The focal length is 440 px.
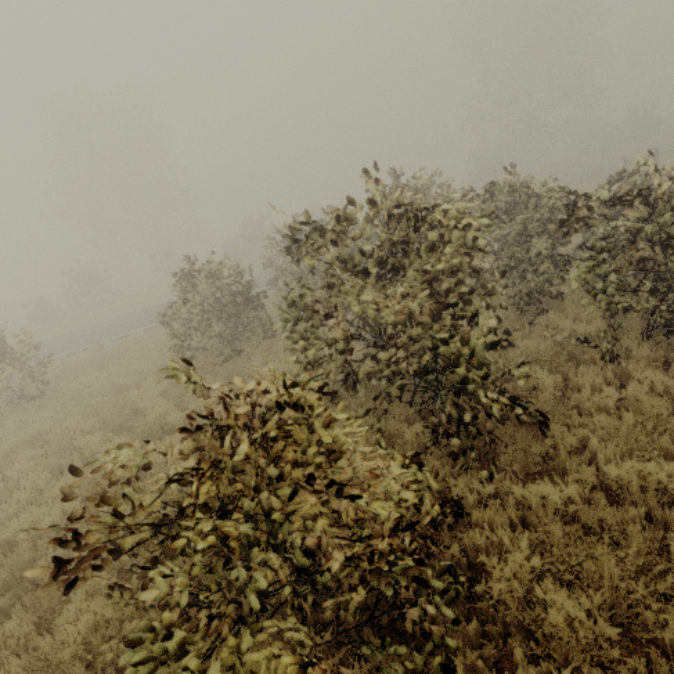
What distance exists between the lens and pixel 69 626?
445 cm

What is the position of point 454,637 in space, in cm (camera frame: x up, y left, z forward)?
(-244, -96, 367)

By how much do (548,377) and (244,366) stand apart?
23.8 feet

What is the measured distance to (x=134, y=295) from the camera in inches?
1274

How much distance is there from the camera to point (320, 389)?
323 cm

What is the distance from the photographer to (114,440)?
28.5 ft

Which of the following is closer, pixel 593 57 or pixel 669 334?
pixel 669 334

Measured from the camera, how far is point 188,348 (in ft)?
40.1

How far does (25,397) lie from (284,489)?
14.6m

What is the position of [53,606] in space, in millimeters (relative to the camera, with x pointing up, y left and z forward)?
(-3081, 3243, 5302)

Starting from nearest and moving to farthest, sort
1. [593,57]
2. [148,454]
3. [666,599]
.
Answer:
[148,454] < [666,599] < [593,57]

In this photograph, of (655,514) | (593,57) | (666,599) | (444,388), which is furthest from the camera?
(593,57)

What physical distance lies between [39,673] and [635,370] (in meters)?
8.12

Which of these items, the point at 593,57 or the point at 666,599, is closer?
the point at 666,599

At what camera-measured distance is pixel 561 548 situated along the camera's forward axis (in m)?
3.97

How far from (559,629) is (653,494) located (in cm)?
200

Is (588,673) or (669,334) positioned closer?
(588,673)

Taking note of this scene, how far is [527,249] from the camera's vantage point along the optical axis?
28.4 feet
